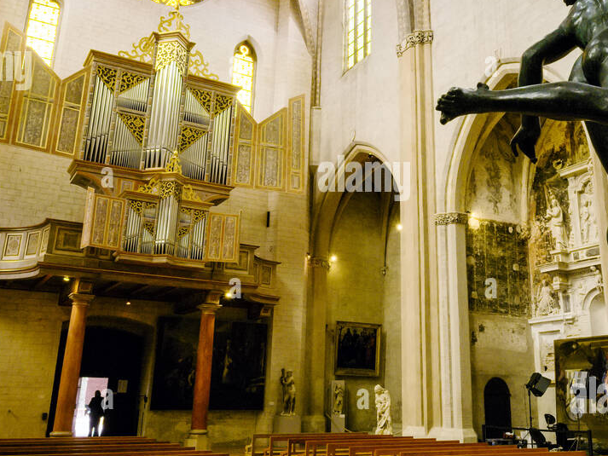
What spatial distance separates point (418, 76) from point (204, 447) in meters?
9.11

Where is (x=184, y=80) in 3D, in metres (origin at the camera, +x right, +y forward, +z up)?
(-2.73, 14.87, 3.44)

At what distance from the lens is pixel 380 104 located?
15585 millimetres

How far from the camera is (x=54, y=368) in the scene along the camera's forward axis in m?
14.6

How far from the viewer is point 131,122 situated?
1423cm

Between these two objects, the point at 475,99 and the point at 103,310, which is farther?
the point at 103,310

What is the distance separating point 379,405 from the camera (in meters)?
14.6

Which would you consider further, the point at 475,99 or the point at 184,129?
the point at 184,129

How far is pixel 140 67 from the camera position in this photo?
14776mm

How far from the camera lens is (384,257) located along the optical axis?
19223 mm

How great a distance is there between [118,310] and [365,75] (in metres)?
8.62

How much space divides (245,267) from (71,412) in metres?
4.72

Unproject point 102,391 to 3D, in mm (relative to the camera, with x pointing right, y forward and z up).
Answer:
(-5117, 16792, -4208)

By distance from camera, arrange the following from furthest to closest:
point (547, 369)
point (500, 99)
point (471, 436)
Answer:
point (547, 369), point (471, 436), point (500, 99)

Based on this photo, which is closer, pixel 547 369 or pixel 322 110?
pixel 547 369

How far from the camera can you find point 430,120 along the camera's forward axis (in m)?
13.5

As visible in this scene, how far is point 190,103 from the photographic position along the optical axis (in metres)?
14.9

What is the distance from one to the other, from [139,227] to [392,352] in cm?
864

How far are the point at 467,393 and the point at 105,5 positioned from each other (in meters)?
13.6

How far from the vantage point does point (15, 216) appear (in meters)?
14.8

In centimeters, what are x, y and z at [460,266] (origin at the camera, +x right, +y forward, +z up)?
(315, 1236, -77)

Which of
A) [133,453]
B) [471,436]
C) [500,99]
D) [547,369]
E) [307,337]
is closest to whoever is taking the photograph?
[500,99]

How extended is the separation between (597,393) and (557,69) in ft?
22.6
